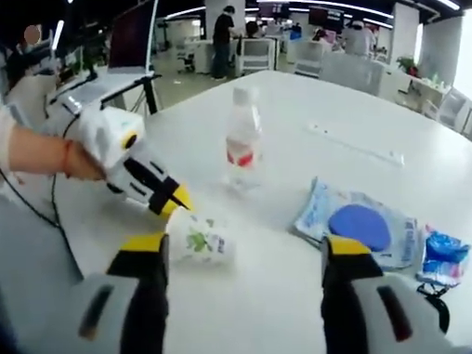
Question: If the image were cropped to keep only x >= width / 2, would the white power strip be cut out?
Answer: no

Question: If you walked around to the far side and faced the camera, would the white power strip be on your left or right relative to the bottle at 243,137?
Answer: left

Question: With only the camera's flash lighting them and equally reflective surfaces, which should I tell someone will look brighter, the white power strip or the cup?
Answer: the cup

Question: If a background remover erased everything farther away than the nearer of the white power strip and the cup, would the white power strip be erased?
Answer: yes

